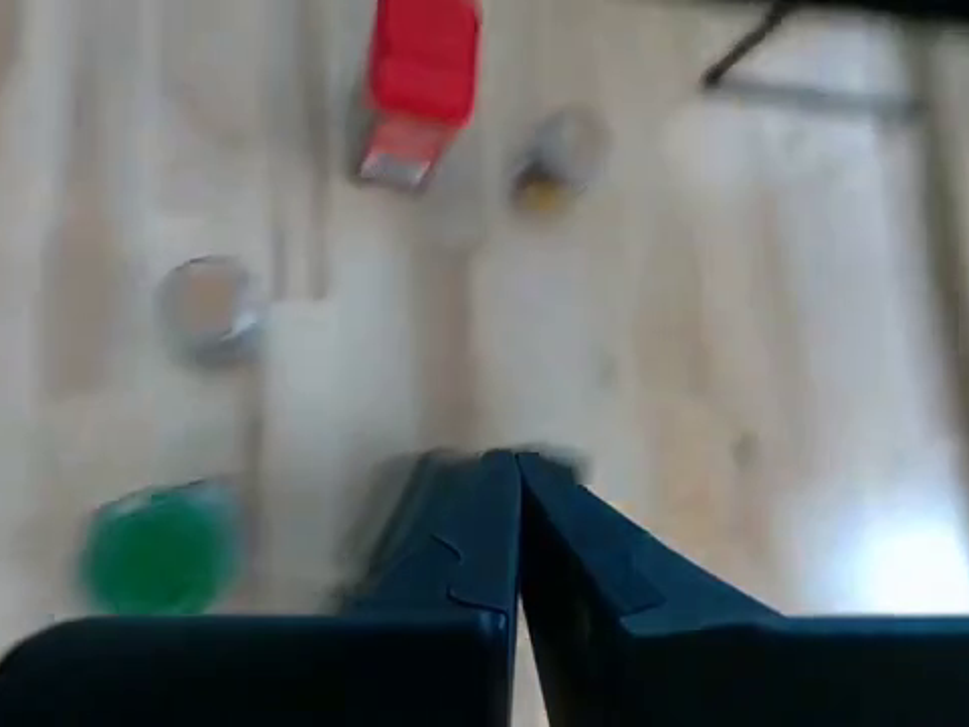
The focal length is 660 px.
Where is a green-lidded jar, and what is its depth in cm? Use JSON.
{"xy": [162, 550], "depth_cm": 20.0}
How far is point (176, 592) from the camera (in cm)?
19.9
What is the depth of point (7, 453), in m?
0.287
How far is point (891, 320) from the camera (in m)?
0.445
